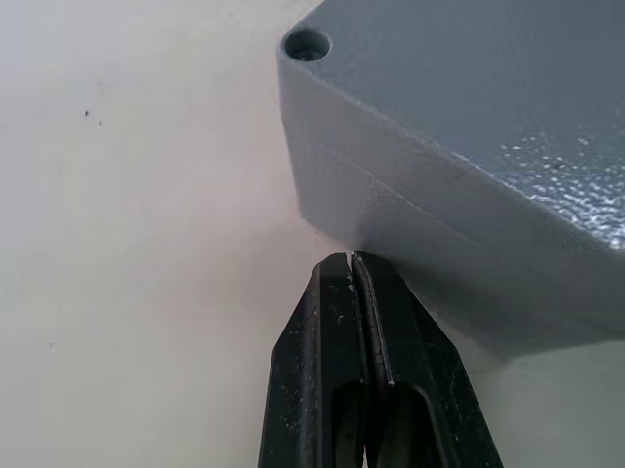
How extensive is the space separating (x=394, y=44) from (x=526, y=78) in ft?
0.073

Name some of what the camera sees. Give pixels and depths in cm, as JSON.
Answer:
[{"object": "lid", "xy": [469, 87], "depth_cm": 5.9}]

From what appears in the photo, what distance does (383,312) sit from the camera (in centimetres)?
6.8

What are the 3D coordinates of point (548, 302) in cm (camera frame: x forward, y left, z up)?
(6.3, -3.9, -1.2)

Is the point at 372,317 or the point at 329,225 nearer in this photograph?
the point at 372,317

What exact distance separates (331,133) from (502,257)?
35 millimetres

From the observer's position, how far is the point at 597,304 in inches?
2.22

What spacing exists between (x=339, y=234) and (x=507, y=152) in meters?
0.045

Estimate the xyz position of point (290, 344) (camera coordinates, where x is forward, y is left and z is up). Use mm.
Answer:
(64, 4, -19)

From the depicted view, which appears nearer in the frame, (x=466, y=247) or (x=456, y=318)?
(x=466, y=247)

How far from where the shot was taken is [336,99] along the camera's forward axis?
2.31 inches

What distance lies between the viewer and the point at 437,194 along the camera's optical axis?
0.061 metres

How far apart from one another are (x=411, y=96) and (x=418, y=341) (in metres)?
0.040

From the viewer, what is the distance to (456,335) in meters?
0.092

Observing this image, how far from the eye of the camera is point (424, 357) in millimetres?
61

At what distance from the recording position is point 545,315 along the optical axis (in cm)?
6.6

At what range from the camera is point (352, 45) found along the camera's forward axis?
0.063 m
